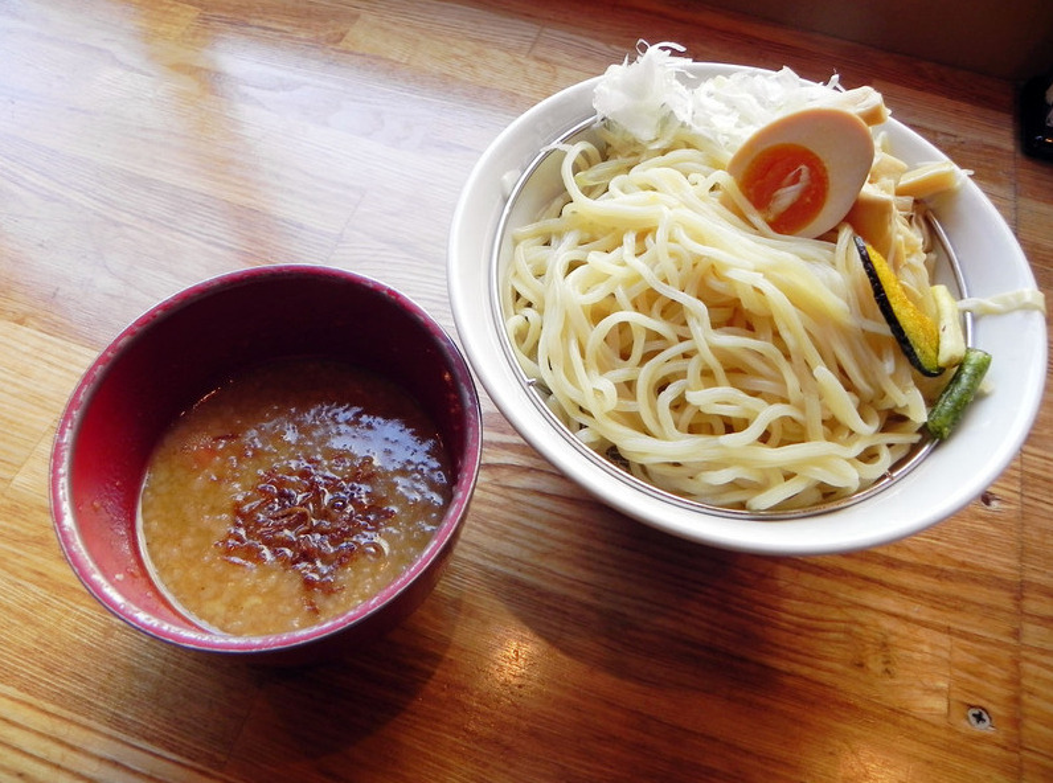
Input: the white ceramic bowl seen at [724, 529] broader than 8 cm
(Y/N)
Output: Y
Input: what depth is the green bean pod seen at [958, 393] at
In centimetres, please. A rough figure will do.
Output: 38
Input: Can the hand, opened 9 cm, get around the pile of noodles seen at [708, 329]? (Y/N)
Output: N
